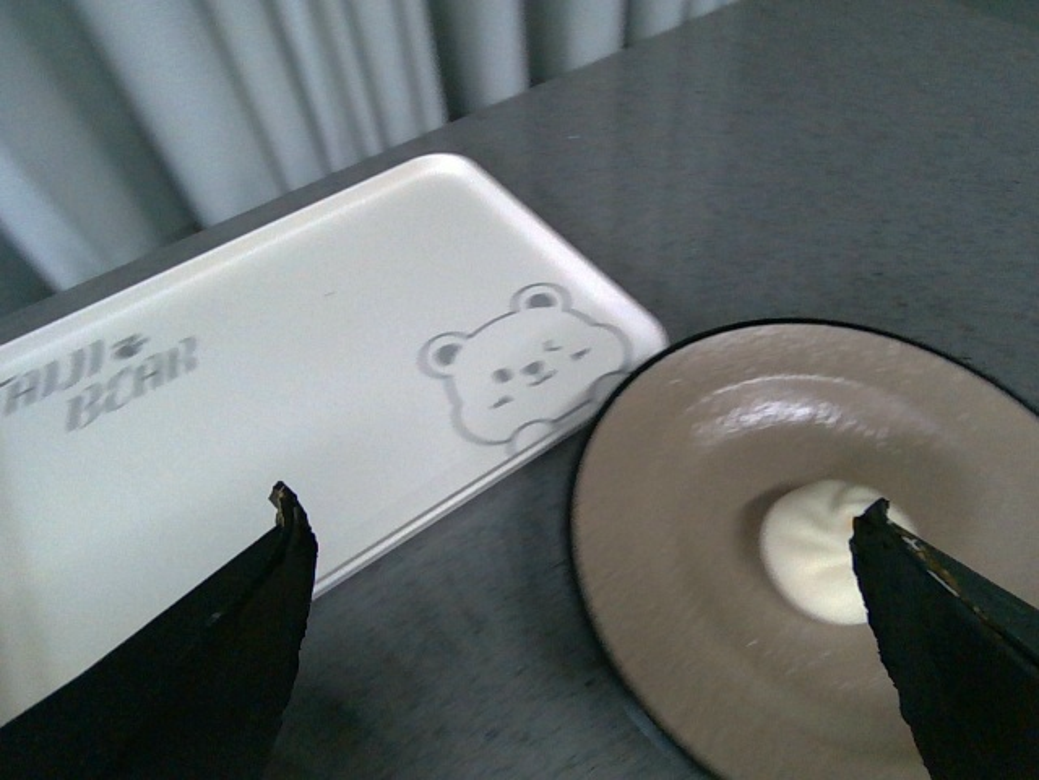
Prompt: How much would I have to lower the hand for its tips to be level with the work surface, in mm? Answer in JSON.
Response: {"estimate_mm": 197}

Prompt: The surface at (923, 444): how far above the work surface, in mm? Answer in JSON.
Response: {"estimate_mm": 28}

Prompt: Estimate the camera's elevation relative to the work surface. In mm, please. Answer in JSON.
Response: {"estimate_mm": 291}

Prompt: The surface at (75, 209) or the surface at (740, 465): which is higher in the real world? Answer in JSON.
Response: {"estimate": "surface at (75, 209)"}

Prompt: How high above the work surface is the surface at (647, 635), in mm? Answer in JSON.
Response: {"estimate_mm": 39}

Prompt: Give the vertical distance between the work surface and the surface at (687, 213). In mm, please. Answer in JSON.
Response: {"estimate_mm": 0}

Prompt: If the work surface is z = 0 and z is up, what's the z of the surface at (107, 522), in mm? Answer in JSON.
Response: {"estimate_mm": 0}

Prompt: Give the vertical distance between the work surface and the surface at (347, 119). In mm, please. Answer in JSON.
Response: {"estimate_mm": 37}

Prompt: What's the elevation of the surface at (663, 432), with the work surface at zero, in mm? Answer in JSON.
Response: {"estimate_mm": 37}

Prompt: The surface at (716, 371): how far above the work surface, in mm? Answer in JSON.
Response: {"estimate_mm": 43}

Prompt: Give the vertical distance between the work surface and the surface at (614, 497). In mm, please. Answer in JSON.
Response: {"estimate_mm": 42}

